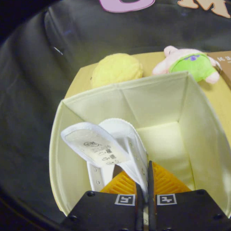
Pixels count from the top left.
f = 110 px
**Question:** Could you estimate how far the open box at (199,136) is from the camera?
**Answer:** ~0.125 m

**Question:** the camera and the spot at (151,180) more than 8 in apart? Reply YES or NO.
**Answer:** NO

